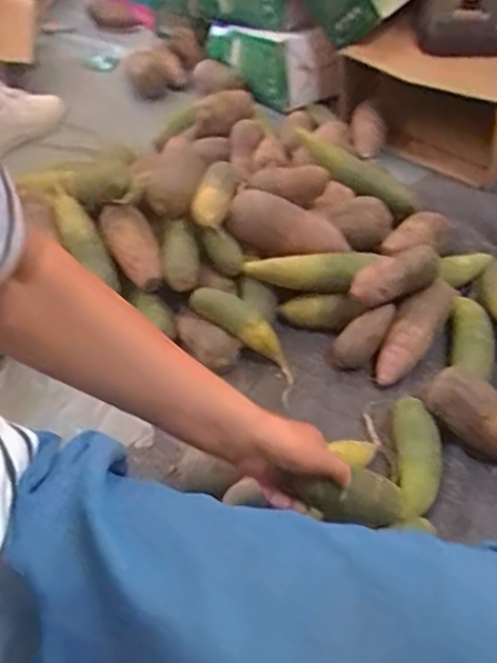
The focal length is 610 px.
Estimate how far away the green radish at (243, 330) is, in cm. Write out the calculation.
Endpoints: (189, 300), (292, 376)
True span ~ 18.4 cm
Apparent span = sqrt((292 - 189)**2 + (376 - 300)**2) = 128 px
Depth = focal length * true span / apparent span = 610 * 18.4 / 128 = 87.7 cm
